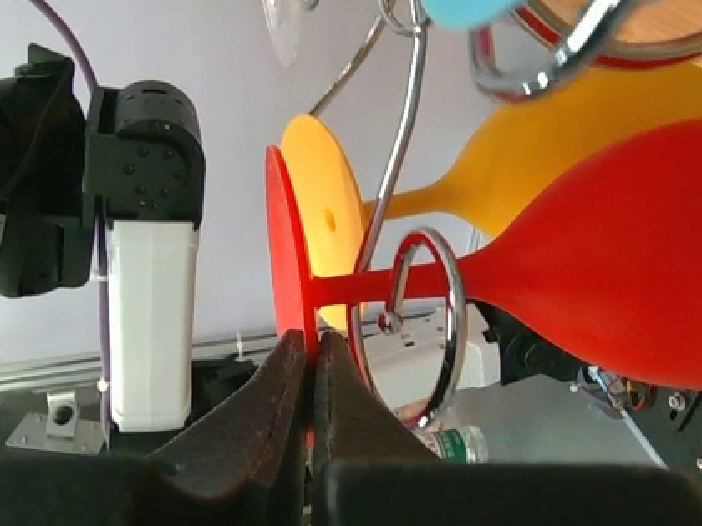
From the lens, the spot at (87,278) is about 40.7 cm away.
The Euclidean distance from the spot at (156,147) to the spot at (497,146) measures 21.0 cm.
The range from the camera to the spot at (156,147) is 37.2 cm.
